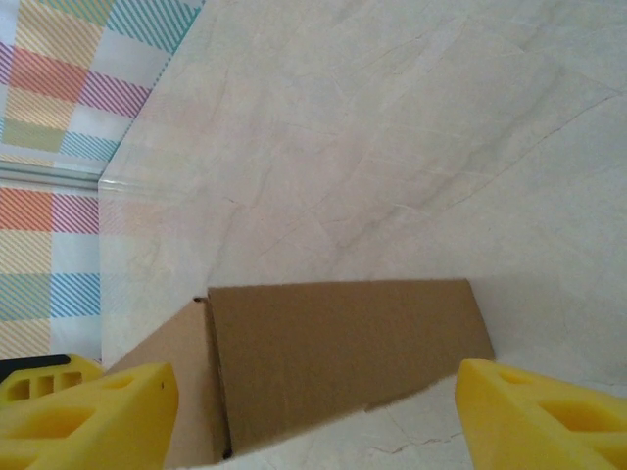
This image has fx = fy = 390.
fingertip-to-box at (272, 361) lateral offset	left: 1 cm
